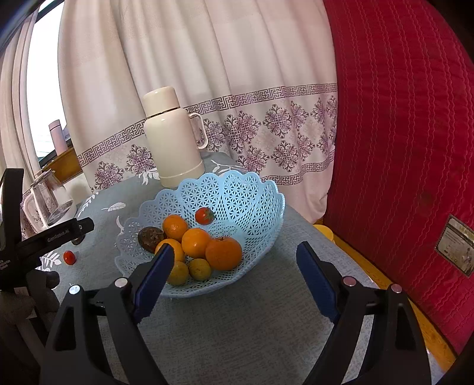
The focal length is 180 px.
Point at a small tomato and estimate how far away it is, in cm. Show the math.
Position in the image: (204, 215)
Edges: (194, 216), (214, 216)
Size in the image = 214 − 194 = 20 px
Real size ≈ 3.0 cm
Depth = focal length × real size ÷ size in the image = 180 × 3.0 ÷ 20 = 27.0 cm
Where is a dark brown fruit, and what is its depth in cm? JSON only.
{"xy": [150, 235], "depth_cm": 21.8}
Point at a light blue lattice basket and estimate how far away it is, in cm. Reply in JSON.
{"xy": [251, 189], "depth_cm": 26.2}
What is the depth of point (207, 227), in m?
0.266
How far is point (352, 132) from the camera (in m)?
0.779
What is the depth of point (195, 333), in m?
0.129
